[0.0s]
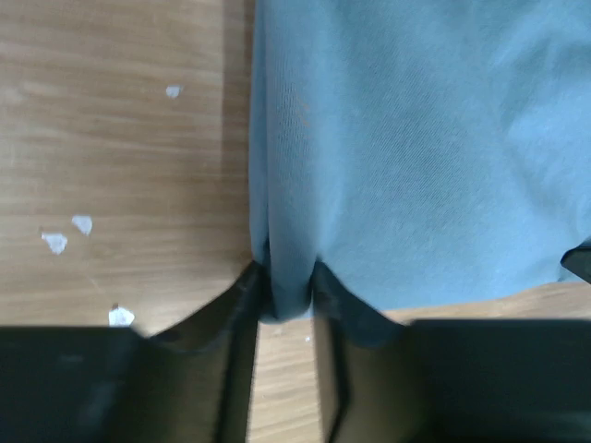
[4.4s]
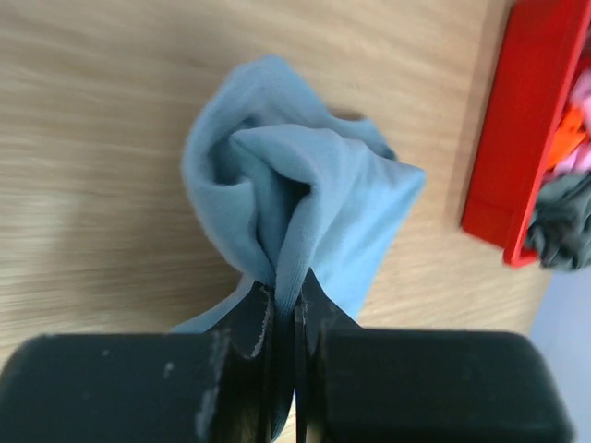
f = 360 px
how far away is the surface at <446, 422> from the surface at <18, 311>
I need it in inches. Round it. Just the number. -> 10
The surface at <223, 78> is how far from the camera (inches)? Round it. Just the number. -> 9
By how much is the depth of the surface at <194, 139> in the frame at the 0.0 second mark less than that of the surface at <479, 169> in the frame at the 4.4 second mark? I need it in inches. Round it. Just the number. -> 12
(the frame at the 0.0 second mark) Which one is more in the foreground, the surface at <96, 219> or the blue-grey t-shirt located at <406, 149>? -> surface at <96, 219>
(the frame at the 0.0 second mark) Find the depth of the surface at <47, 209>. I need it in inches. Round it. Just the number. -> 4
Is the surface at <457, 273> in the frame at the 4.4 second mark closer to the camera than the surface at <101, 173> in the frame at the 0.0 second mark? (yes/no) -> No
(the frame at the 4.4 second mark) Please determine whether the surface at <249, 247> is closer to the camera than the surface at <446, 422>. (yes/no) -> No
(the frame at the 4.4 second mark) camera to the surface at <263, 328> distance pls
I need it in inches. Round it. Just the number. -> 3
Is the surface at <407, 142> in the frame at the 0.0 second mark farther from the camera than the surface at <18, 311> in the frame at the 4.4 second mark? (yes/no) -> No
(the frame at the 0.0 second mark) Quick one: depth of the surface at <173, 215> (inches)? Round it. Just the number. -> 5
